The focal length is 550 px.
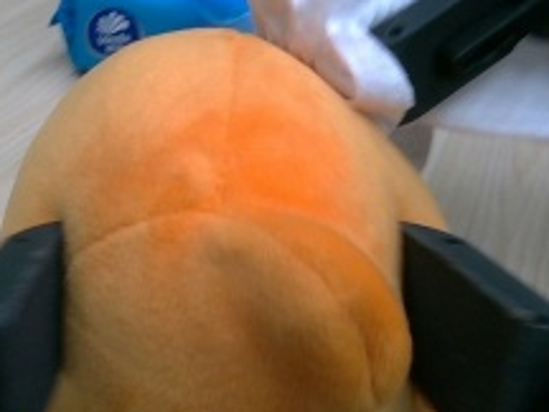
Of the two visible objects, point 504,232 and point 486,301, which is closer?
point 486,301

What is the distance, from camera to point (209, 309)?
0.075m

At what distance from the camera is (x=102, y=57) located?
0.315 meters

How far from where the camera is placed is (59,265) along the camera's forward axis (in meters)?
0.079

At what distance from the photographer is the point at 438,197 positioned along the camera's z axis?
28.0cm

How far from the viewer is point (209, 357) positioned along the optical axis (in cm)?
7.4

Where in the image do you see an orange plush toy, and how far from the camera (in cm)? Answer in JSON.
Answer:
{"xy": [227, 250], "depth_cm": 7.5}

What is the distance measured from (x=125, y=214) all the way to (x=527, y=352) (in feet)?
0.180

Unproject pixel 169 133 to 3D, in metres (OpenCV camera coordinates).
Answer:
(-0.016, -0.011, 0.082)

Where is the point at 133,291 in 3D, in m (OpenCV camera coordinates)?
(-0.020, 0.012, 0.076)

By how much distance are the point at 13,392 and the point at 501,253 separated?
9.07 inches

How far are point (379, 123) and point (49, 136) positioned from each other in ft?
0.215

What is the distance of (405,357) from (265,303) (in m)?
0.023

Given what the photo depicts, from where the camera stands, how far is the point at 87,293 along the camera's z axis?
78mm

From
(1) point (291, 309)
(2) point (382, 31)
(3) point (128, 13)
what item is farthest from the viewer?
(3) point (128, 13)

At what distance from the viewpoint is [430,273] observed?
0.089 meters

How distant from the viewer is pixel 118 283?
7.6 cm

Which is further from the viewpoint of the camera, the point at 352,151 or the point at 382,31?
the point at 382,31
